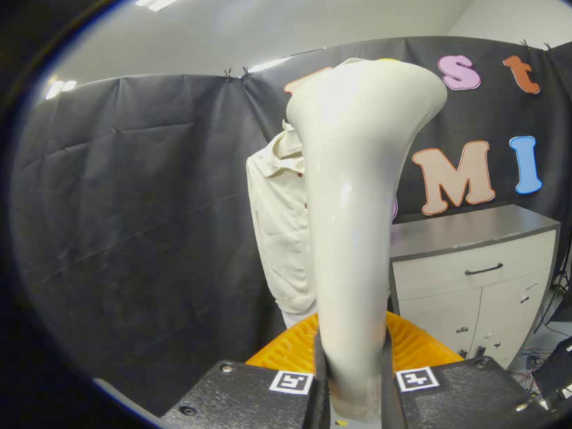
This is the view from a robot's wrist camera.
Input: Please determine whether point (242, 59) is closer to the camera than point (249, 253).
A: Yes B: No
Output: B
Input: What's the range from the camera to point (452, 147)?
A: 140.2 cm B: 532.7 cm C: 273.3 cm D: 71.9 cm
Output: D
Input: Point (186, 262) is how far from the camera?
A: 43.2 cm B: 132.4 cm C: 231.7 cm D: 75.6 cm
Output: D
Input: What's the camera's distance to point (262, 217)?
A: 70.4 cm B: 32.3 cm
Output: A
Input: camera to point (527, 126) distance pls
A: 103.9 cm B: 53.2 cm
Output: B
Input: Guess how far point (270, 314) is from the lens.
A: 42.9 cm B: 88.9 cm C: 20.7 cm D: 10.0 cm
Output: B
